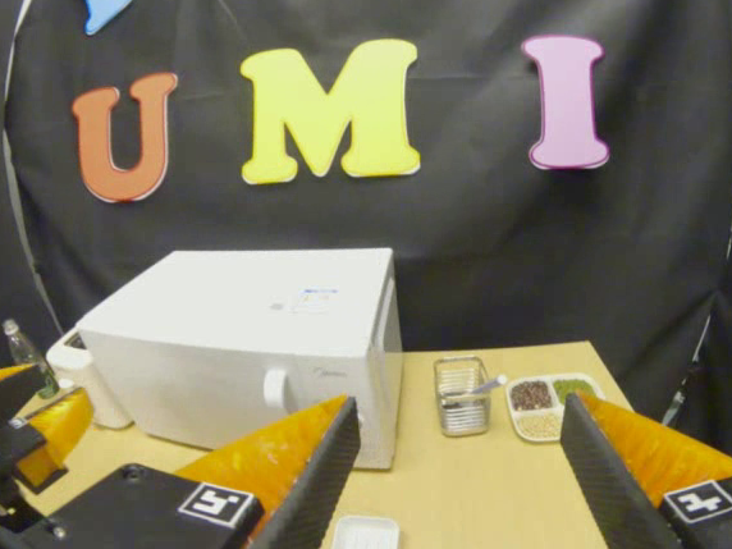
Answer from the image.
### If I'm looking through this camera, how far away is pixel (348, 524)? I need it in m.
0.412 metres.

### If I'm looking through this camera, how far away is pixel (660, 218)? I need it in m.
0.712 metres.

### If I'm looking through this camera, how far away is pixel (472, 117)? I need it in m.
0.718 metres.

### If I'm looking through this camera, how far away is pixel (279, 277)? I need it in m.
0.600 metres.

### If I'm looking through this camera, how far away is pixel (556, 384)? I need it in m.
0.616 metres.

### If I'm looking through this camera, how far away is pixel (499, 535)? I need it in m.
0.380 metres.

